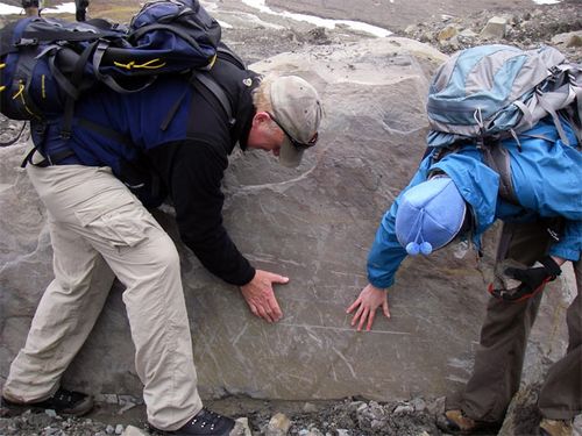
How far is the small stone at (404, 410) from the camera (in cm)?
415.2
